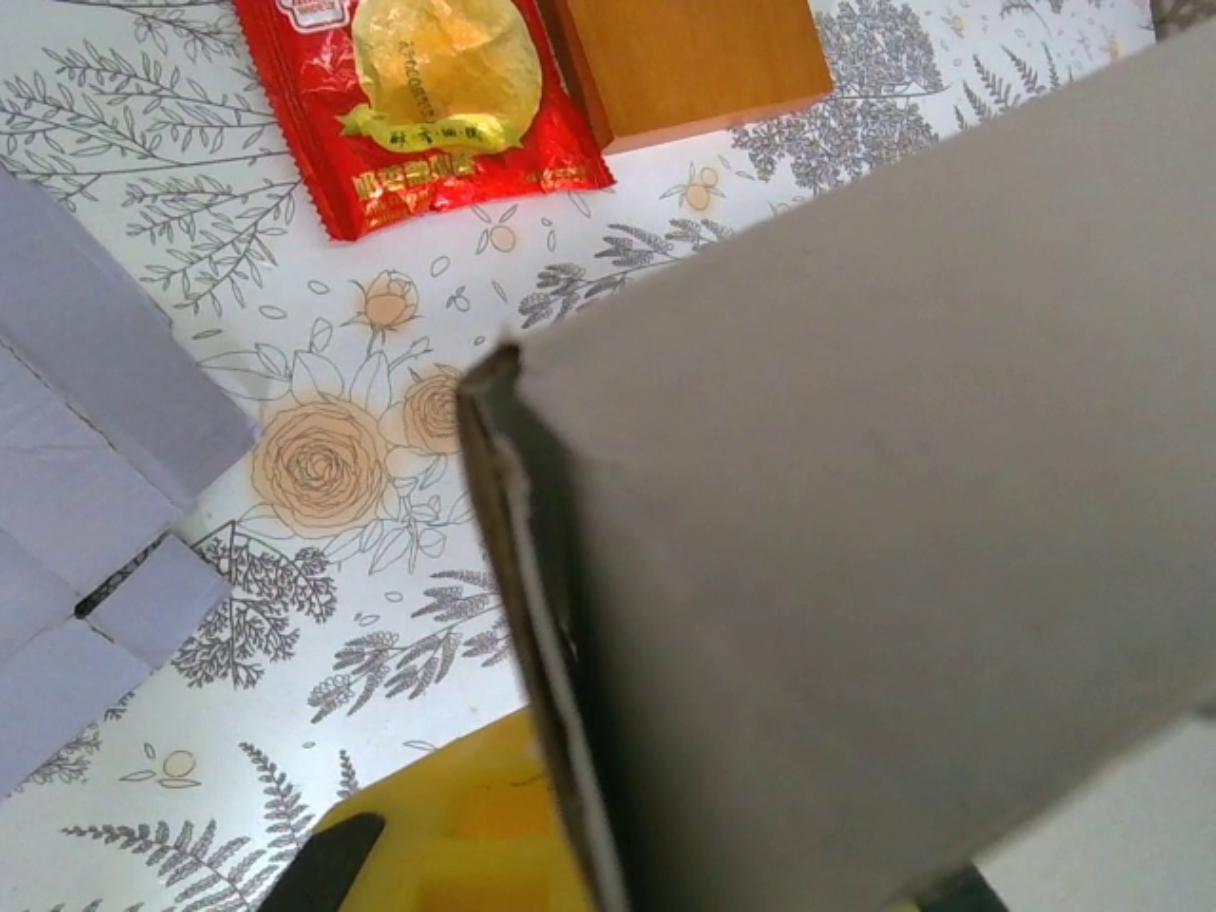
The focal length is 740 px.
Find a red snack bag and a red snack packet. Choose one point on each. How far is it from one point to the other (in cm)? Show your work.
Red snack bag: pixel (331, 57), depth: about 21.6 cm
Red snack packet: pixel (369, 185), depth: about 22.1 cm
Offset across the image: about 3.7 cm
Depth offset = 22.1 - 21.6 = 0.5 cm
Distance = sqrt(offset across the image^2 + depth offset^2) = sqrt(3.7^2 + 0.5^2) = 3.7 cm
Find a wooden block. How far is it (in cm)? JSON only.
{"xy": [660, 71], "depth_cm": 27.2}
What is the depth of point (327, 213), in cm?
21.5
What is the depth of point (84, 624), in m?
0.18
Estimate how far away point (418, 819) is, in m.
0.07
